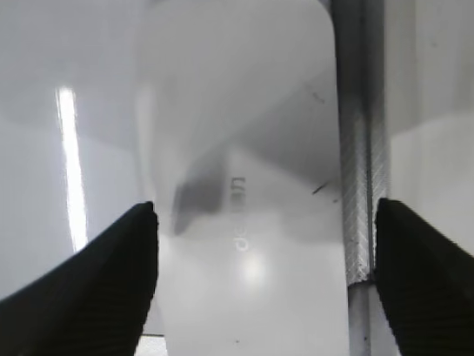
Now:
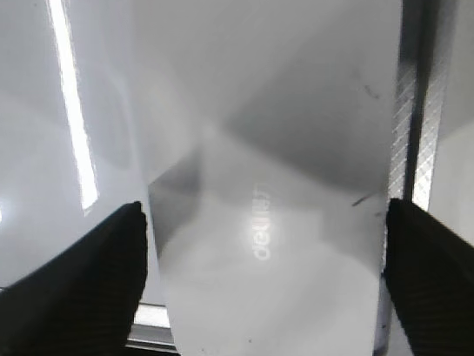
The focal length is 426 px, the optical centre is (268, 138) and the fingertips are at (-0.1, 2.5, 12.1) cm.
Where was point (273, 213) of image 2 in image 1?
[248, 206]
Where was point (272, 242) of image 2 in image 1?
[250, 236]
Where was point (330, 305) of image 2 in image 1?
[304, 294]
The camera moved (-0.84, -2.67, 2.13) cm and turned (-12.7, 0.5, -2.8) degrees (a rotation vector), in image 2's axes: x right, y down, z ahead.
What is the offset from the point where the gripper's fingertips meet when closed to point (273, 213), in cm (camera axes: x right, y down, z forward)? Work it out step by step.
Match in image 1: (248, 206)
Lens distortion: small
Without the rotation = (248, 206) rotated by (12.7, -0.5, 2.8) degrees = (244, 110)
Parallax in y = 110 − 213 = -103 px
Pixels from centre = 110 − 138 = -28 px
Depth = (focal length × move down − pixels from centre × move ahead) / parallax = (426 × (-2.67) − (-28) × 2.13) / (-103) = (-1137.42 − (-59.64)) / (-103) = -1077.78 / (-103) = 10.5 cm
Right of the camera = (x − centre x) × depth / focal length = (273 − 268) × 10.5 / 426 = 0.1 cm
Down from the camera = (y − centre y) × depth / focal length = (213 − 138) × 10.5 / 426 = 1.8 cm
From the fingertips = (right, down, depth) − fingertips = (0.1, 1.8, 10.5) − (-0.1, 2.5, 12.1) = (0.2, -0.7, -1.6) cm
If I closed now, would that point be between the fingertips? maybe
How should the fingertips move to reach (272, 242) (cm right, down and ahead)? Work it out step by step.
Match in image 1: (250, 236)
Lens distortion: small
Without the rotation = (250, 236) rotated by (12.7, -0.5, 2.8) degrees = (244, 139)
Parallax in y = 139 − 242 = -103 px
Pixels from centre = 139 − 138 = 1 px
Depth = (focal length × move down − pixels from centre × move ahead) / parallax = (426 × (-2.67) − 1 × 2.13) / (-103) = (-1137.42 − 2.13) / (-103) = -1139.55 / (-103) = 11.1 cm
Right of the camera = (x − centre x) × depth / focal length = (272 − 268) × 11.1 / 426 = 0.1 cm
Down from the camera = (y − centre y) × depth / focal length = (242 − 138) × 11.1 / 426 = 2.7 cm
From the fingertips = (right, down, depth) − fingertips = (0.1, 2.7, 11.1) − (-0.1, 2.5, 12.1) = (0.2, 0.2, -1.0) cm
If I closed now, would that point be between the fingertips? yes
